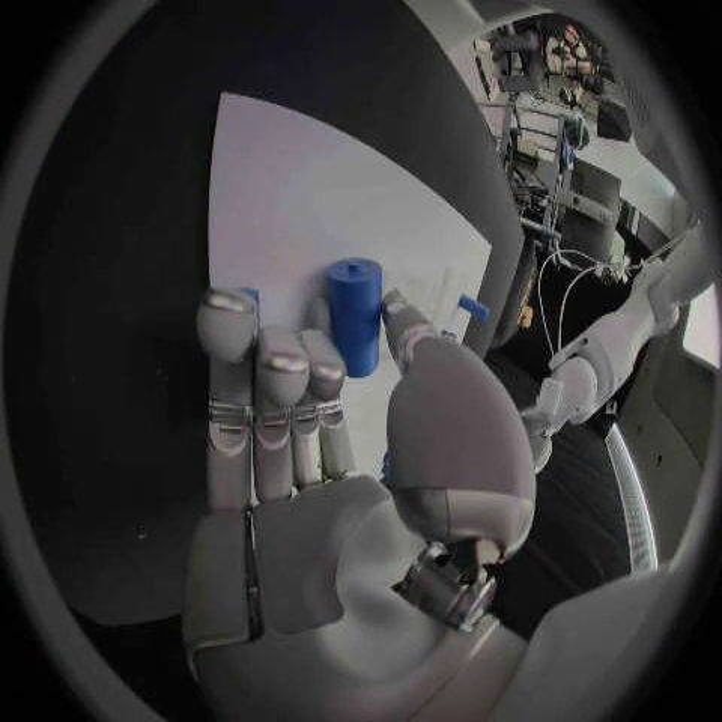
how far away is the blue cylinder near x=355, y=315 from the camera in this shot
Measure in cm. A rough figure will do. 12 cm
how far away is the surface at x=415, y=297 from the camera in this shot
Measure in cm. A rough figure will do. 19 cm
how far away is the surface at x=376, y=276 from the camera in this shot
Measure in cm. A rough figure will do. 11 cm
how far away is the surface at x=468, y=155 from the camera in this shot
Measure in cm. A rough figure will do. 16 cm
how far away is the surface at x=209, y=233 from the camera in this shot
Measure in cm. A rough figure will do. 7 cm
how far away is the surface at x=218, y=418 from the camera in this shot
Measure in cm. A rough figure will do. 7 cm
